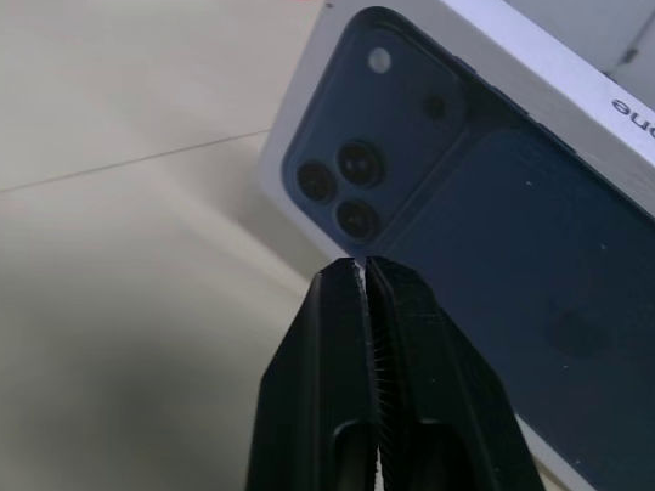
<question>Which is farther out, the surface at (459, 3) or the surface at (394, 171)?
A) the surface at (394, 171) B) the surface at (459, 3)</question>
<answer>A)</answer>
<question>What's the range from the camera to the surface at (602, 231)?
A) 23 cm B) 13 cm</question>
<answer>B)</answer>
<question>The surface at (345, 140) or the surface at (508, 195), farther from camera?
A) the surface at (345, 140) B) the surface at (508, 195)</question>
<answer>A)</answer>
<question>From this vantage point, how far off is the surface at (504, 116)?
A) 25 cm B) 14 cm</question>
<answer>B)</answer>
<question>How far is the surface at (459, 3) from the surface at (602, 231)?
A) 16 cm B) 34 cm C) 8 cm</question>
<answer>C)</answer>
